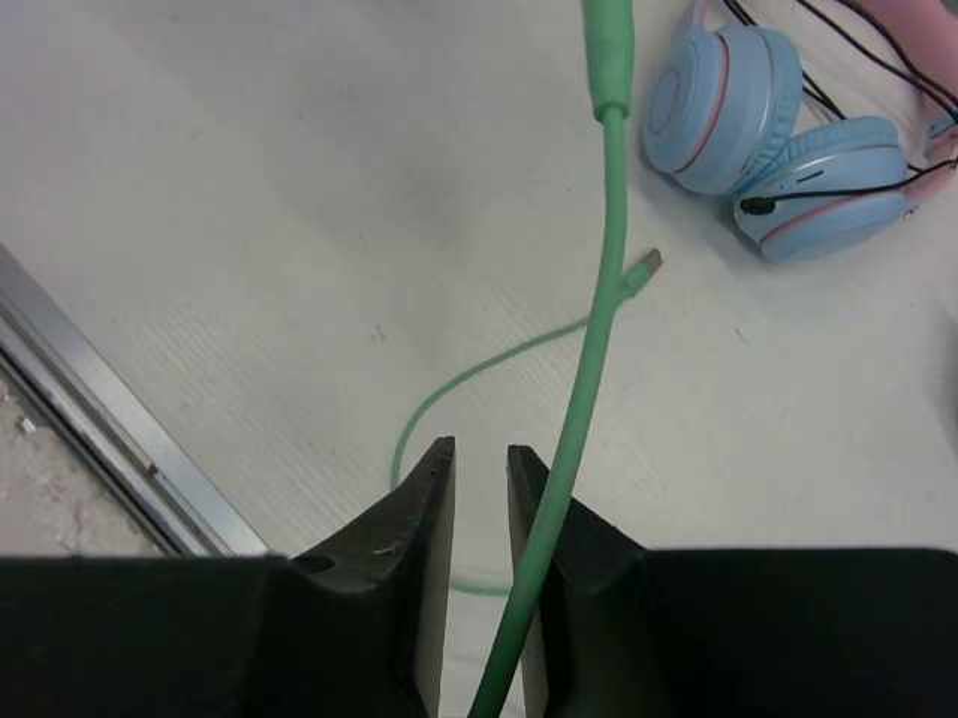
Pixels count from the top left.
If this photo were flipped left-to-right, on which side would the headphones appear, right or left? left
Pushing the plain wide headband away from the blue ear cup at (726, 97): right or left, camera view? right
Were this image turned on its side clockwise, would the blue ear cup be shown below or above the plain wide headband? above
Would pulling the headphones to the left bring it closer to the centre of the photo? yes
Reading the photo row by row from the bottom, which of the plain wide headband or the headphones would you reach first? the headphones
